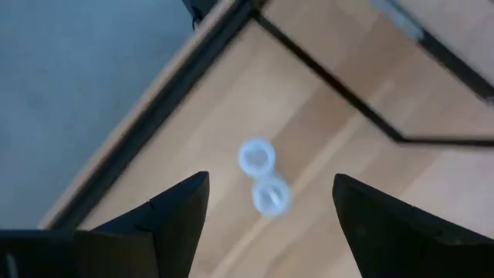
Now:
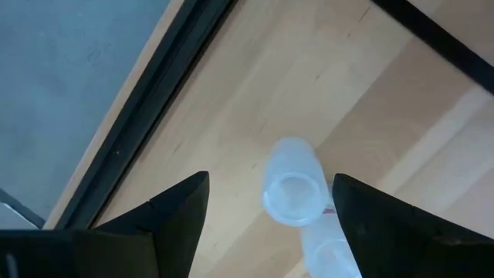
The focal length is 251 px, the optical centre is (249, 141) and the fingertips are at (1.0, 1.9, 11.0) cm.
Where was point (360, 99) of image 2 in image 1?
[292, 116]
